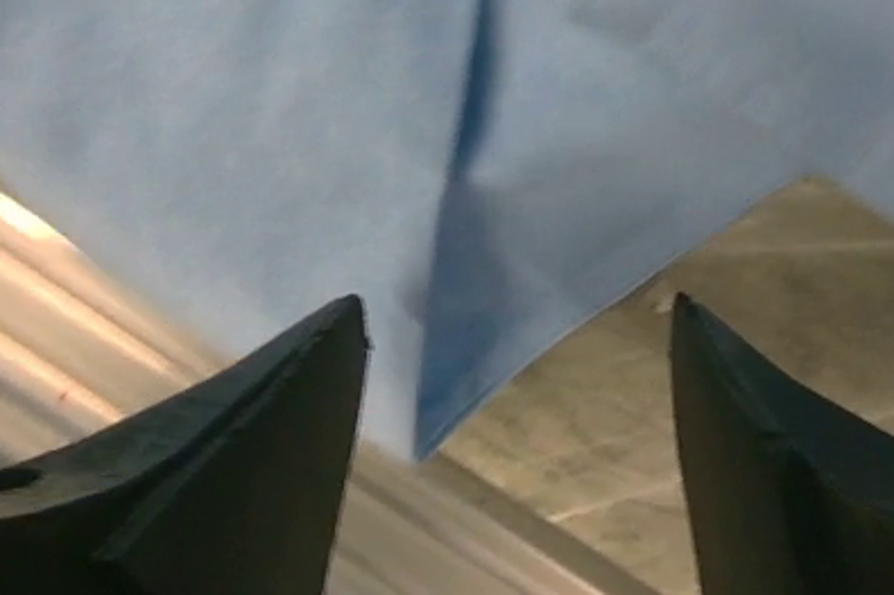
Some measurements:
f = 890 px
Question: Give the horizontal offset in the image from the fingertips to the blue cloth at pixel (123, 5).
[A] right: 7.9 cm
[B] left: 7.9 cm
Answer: [B] left: 7.9 cm

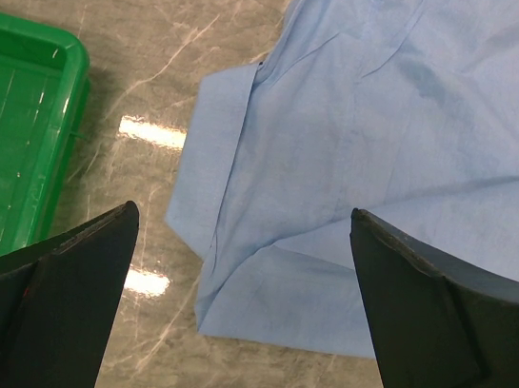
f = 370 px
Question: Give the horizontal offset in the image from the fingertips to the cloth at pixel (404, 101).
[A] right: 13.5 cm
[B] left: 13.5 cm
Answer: [A] right: 13.5 cm

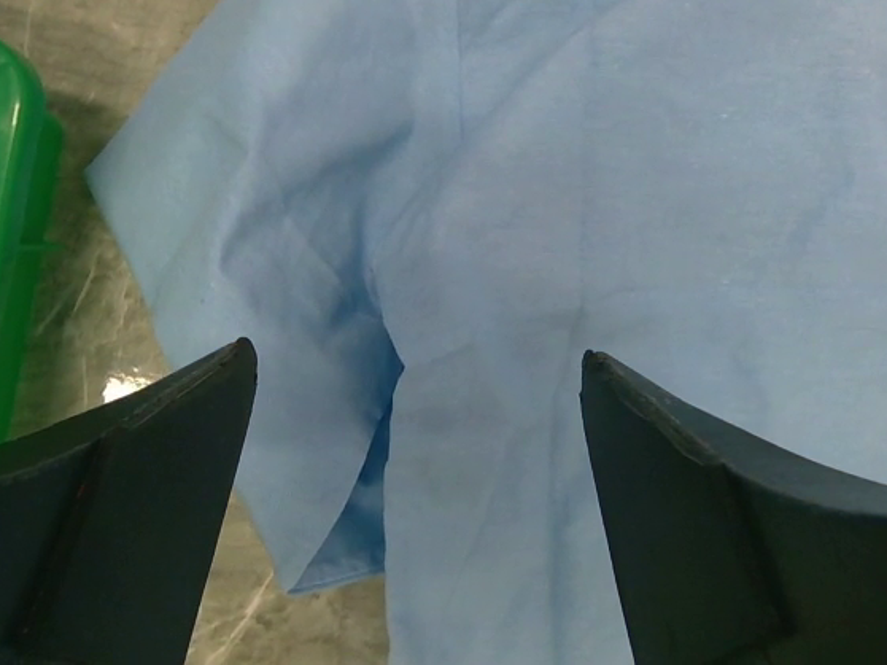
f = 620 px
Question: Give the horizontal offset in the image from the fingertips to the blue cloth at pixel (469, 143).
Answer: right: 1.6 cm

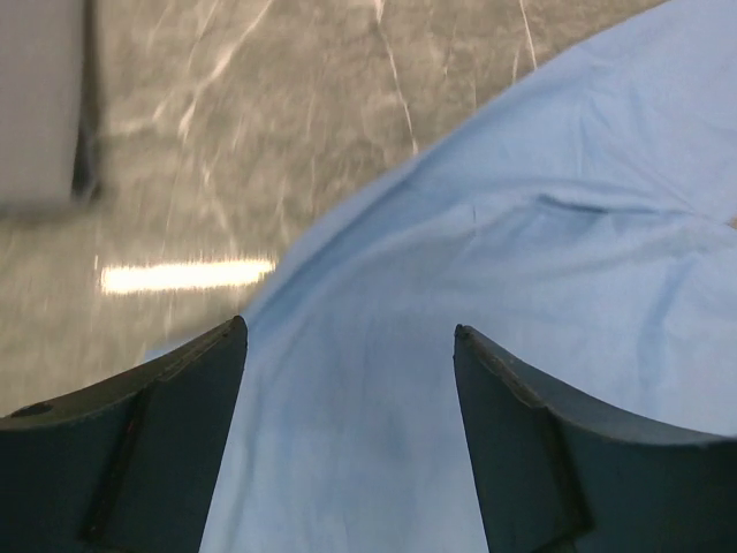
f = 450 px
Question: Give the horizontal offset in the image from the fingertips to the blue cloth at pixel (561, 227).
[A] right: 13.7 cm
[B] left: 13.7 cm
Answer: [A] right: 13.7 cm

